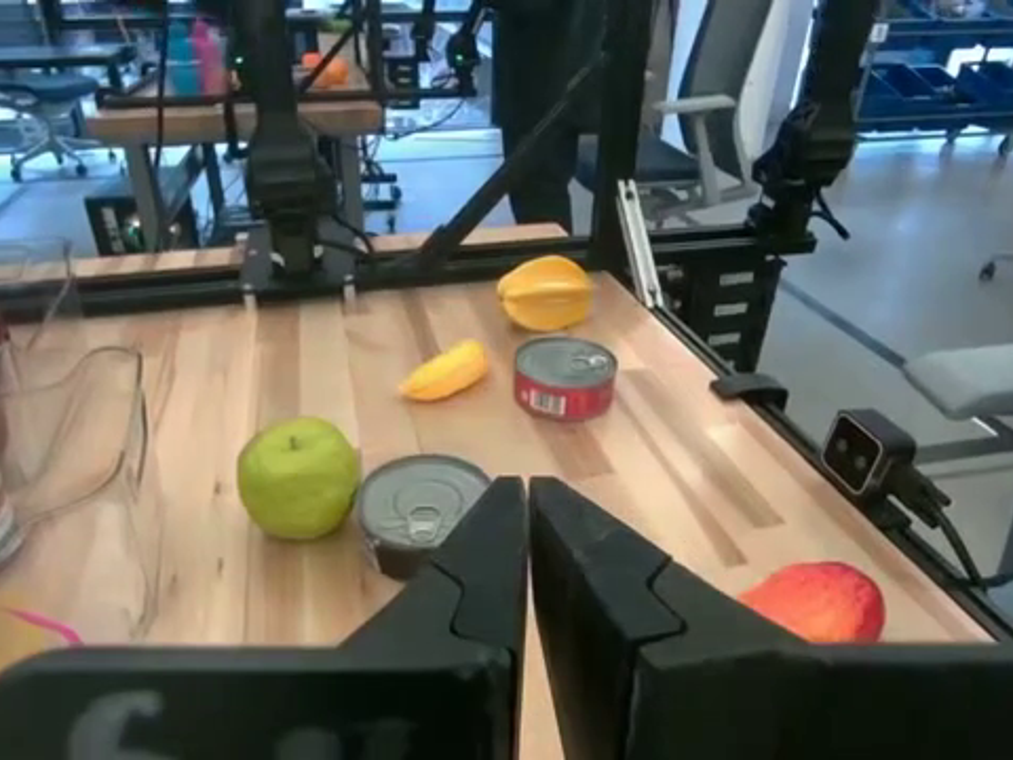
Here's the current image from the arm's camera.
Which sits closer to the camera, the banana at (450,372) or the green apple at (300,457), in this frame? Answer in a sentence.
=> Of the two, the banana at (450,372) and the green apple at (300,457), the one nearest the camera is the green apple.
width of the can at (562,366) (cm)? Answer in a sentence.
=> The can at (562,366) is roughly 7.8 cm across.
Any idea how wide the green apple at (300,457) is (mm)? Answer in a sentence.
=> To grasp the green apple at (300,457), the gripper must open about 71 mm.
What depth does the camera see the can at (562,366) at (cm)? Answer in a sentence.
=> The distance from the camera to the can at (562,366) is 55.6 cm.
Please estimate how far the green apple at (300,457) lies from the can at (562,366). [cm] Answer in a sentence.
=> distance from the green apple at (300,457) to the can at (562,366) is roughly 23.7 cm
